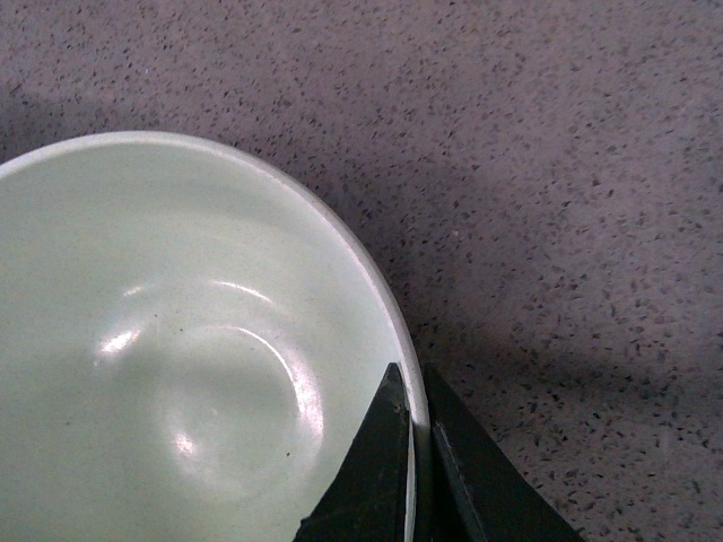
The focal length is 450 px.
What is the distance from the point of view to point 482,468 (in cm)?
6.9

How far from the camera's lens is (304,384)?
138 mm

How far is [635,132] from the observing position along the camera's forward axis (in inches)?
6.38

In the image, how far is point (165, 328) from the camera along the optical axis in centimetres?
14.4

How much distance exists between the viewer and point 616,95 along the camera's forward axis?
6.59 inches

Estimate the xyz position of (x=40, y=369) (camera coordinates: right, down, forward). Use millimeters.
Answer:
(-96, 28, 133)

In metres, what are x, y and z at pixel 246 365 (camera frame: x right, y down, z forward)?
(-0.036, 0.028, 0.142)

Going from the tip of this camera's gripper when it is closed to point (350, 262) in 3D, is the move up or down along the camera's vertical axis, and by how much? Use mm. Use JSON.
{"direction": "up", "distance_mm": 25}

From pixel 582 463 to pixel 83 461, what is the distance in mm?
150

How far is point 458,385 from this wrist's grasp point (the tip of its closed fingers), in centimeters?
5.1

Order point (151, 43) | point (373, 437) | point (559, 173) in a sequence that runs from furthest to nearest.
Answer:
point (151, 43), point (559, 173), point (373, 437)

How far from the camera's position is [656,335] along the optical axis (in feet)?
0.46

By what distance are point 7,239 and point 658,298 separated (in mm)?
190

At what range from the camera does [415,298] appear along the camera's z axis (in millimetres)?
154

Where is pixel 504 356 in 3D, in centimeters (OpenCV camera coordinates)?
(4.6, 2.6, 14.5)

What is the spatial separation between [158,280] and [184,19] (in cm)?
13.7

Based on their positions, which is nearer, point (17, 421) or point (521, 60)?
point (17, 421)

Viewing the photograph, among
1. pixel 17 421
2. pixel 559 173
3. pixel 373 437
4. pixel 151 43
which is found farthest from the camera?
pixel 151 43

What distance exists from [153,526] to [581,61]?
0.22 meters

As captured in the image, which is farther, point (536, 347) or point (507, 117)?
point (507, 117)

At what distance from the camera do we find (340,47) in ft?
0.62

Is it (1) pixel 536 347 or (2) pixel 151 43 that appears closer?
(1) pixel 536 347

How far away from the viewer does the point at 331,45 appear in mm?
190

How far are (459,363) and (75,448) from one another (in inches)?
4.77

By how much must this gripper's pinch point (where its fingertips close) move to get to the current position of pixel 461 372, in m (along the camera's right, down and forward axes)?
(0.024, 0.008, 0.045)

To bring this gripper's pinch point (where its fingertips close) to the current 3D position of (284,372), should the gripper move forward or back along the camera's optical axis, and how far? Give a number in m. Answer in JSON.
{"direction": "forward", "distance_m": 0.040}

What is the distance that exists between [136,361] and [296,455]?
6.0 cm
